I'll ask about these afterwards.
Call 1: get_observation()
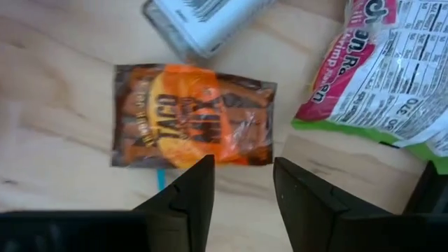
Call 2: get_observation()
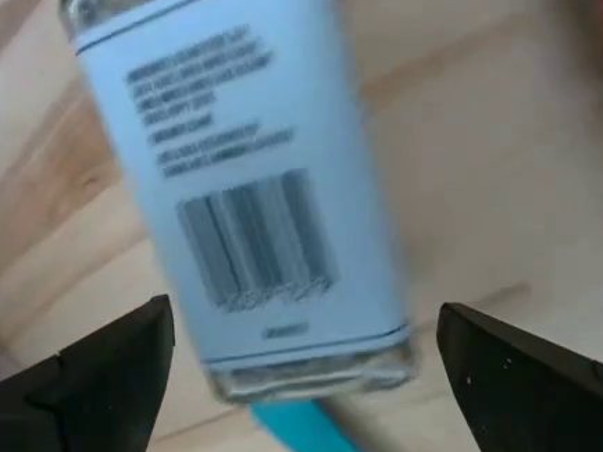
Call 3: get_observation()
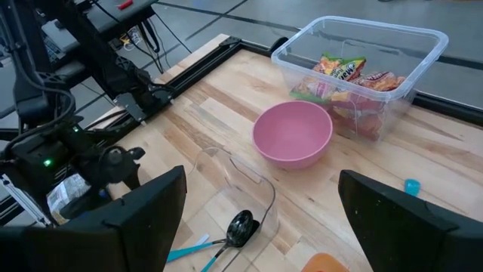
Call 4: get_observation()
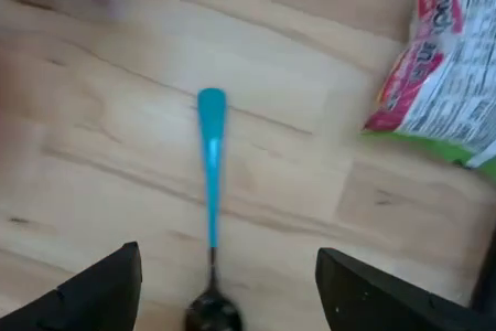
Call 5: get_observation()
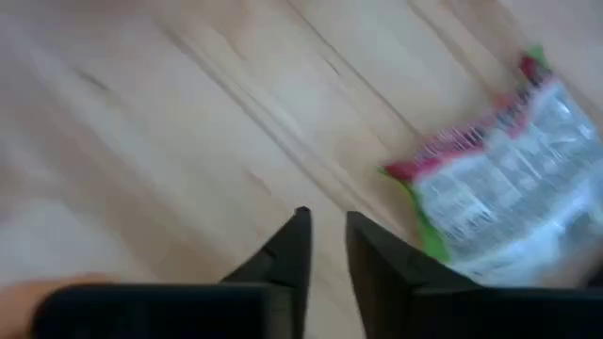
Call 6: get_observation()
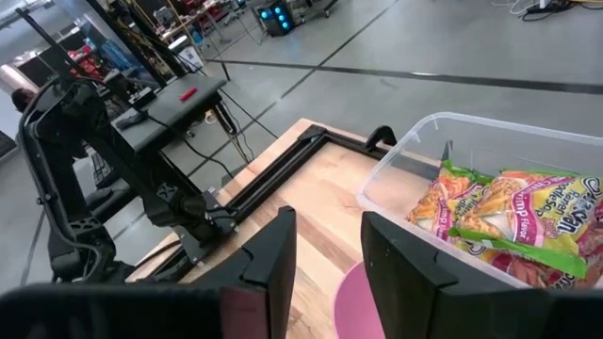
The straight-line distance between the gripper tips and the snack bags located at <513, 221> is 0.277 meters.
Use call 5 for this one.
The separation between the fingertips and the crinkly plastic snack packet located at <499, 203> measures 0.128 meters.
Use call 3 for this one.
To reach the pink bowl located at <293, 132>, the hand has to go right.
